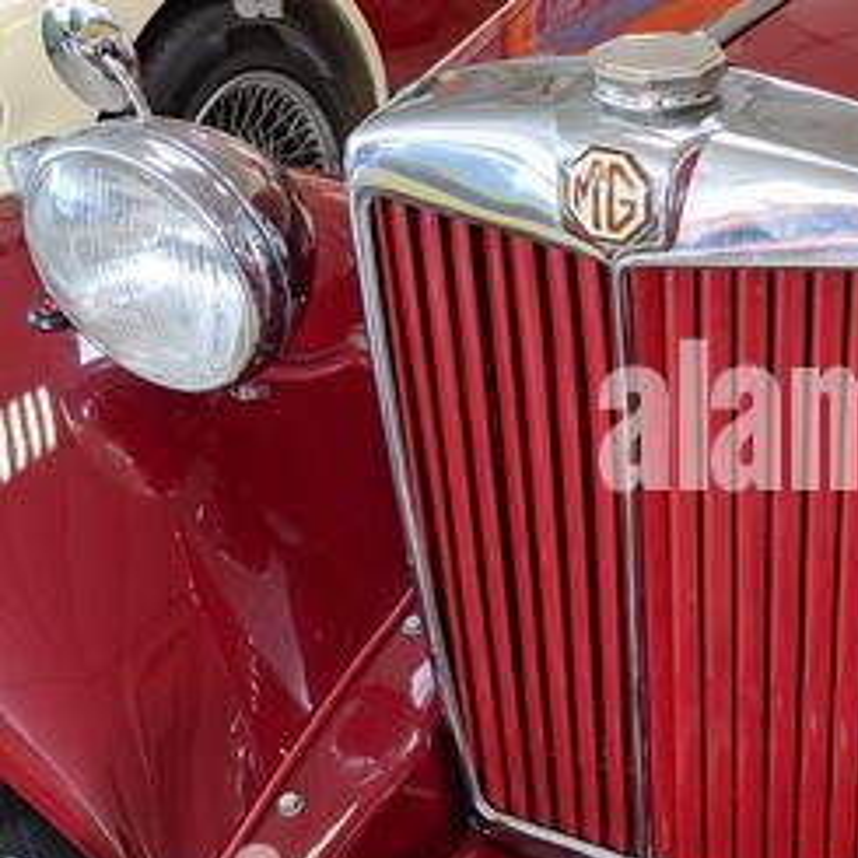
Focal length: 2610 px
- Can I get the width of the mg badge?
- 0.06 meters
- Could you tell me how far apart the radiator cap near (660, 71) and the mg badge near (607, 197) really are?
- 0.08 meters
